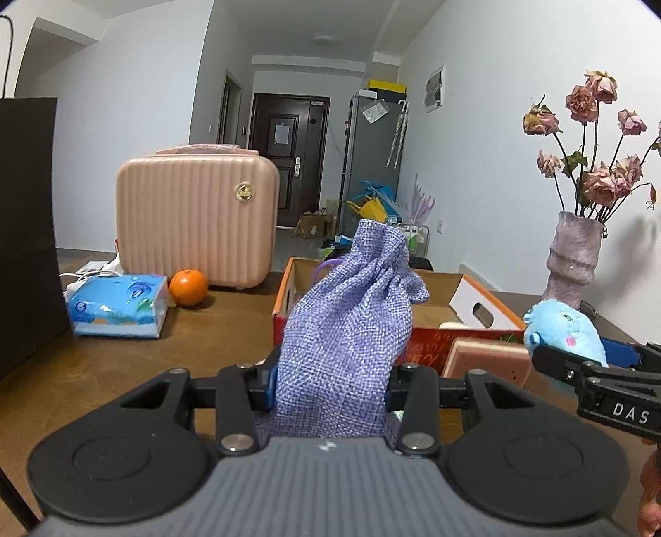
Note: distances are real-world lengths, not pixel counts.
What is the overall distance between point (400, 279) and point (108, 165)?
3.26 meters

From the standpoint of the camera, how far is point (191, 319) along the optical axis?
0.43 meters

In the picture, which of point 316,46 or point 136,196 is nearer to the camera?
point 136,196

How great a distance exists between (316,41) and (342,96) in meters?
1.14

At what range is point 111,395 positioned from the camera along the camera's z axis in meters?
0.25

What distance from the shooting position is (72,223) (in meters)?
2.45

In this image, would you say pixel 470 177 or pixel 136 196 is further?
pixel 470 177

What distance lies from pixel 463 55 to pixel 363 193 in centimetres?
163.4

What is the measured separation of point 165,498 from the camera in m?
0.04

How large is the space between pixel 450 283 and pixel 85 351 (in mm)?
611

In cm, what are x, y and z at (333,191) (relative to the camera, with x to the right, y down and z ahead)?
(7.0, -134.7, 474.7)

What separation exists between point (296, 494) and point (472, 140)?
6.011ft

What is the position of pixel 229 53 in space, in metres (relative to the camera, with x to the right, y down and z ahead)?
(-1.141, -2.571, 2.736)

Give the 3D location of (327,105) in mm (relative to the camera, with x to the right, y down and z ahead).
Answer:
(-27, -2637, 4253)

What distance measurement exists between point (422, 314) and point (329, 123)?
4.54 metres

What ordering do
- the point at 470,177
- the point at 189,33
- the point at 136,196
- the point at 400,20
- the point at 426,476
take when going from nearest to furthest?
the point at 426,476
the point at 136,196
the point at 470,177
the point at 189,33
the point at 400,20

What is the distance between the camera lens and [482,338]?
336mm

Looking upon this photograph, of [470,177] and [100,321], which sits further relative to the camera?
[470,177]

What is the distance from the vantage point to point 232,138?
3649 millimetres

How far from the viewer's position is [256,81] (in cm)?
401.9

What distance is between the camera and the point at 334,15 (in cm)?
235.1

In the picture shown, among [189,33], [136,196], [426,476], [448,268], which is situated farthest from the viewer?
[189,33]

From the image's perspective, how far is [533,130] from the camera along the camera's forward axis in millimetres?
389
